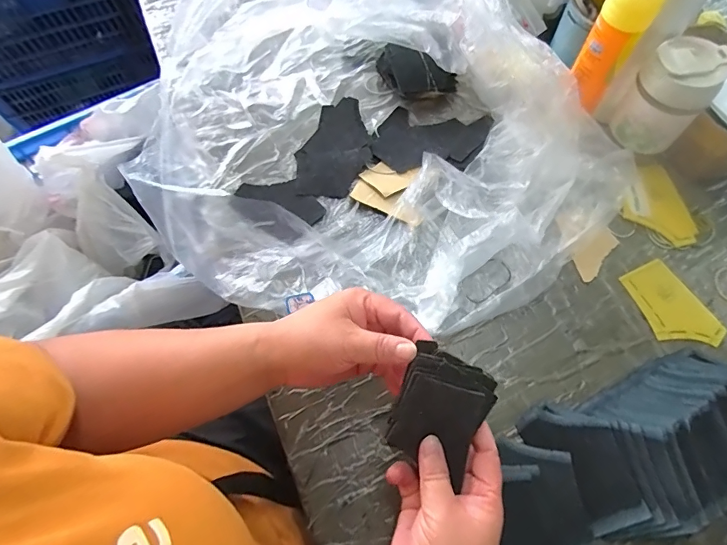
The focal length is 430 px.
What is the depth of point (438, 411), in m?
0.321
